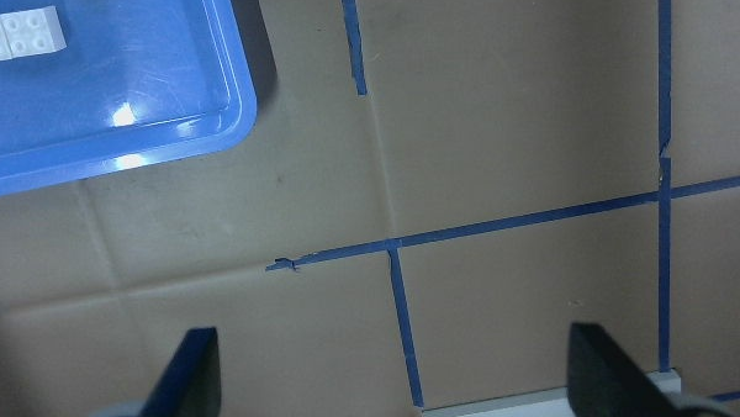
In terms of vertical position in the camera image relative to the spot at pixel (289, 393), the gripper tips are further up.
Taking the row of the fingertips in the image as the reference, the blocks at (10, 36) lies above it.
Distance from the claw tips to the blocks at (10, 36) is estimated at 0.383 m.
